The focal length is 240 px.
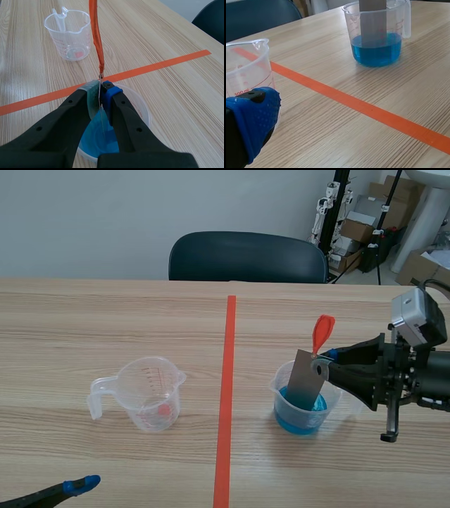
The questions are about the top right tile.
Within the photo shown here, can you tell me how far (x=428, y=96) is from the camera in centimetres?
27.3

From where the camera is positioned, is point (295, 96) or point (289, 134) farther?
point (295, 96)

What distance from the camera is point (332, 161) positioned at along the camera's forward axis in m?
0.20

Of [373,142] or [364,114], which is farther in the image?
[364,114]

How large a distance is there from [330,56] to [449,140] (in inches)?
10.81

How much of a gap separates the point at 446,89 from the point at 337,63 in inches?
7.18

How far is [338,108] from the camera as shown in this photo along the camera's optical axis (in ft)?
0.91

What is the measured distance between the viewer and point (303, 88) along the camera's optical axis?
334 mm

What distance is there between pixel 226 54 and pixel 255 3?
532 mm

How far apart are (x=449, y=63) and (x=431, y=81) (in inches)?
2.51

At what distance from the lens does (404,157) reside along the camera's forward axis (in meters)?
0.19

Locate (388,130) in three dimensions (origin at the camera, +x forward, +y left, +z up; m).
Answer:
(0.228, -0.050, -0.046)

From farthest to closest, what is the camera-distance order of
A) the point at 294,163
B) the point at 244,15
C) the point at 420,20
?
the point at 244,15, the point at 420,20, the point at 294,163

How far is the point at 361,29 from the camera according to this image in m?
0.34

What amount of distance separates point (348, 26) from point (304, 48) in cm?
16.0

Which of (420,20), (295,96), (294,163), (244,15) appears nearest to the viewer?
(294,163)

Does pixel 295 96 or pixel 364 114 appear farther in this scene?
pixel 295 96

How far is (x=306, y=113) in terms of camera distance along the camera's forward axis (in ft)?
0.91

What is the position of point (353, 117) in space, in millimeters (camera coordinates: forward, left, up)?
(256, -18, -36)

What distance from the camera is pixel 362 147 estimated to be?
212 millimetres

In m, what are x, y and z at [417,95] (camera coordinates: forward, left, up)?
(0.279, -0.095, -0.014)

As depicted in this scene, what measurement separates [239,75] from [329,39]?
13.52 inches

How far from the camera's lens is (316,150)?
21.7 centimetres
